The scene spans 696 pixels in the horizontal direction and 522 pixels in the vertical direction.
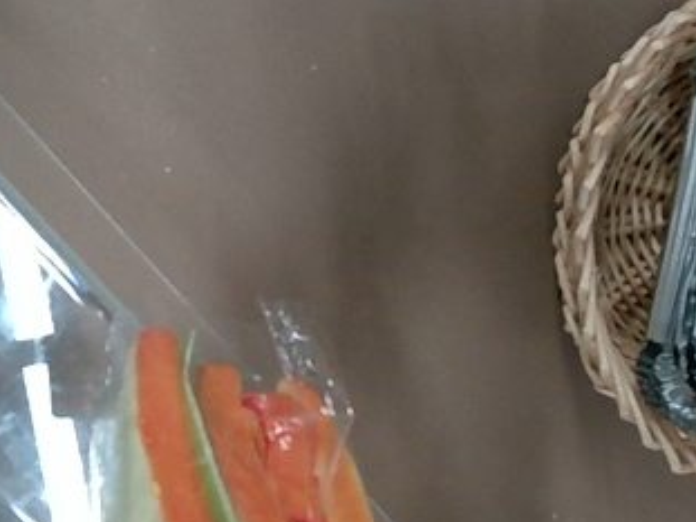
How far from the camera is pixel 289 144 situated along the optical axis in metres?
0.377

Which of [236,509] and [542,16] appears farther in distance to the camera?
[542,16]

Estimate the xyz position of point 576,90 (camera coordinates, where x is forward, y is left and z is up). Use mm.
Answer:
(390, -101, 74)

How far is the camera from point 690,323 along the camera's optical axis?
12.67 inches

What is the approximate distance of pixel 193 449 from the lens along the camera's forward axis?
0.178 metres

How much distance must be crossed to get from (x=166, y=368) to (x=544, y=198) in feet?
0.774

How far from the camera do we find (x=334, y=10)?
37.4 cm

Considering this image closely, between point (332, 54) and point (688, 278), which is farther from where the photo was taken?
point (332, 54)

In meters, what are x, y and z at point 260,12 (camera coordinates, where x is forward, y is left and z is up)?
(0.370, 0.036, 0.102)

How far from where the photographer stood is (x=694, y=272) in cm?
32.2

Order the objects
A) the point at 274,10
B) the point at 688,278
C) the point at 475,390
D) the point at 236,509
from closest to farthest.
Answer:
the point at 236,509
the point at 688,278
the point at 274,10
the point at 475,390

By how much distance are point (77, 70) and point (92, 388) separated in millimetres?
172

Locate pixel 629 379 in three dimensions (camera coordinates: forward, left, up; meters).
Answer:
(0.349, -0.115, -0.049)

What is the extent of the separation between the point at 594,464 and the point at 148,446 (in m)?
0.285

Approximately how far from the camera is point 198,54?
36.9 centimetres

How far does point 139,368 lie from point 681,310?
20.9 centimetres

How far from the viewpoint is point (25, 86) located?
36.1 cm

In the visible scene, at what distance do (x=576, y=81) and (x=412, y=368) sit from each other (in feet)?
0.479

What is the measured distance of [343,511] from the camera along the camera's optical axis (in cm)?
17.4

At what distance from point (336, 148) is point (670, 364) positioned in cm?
16.4

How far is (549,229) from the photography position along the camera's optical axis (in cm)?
39.5

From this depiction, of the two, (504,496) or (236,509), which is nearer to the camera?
(236,509)

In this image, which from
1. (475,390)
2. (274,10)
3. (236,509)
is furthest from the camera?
(475,390)
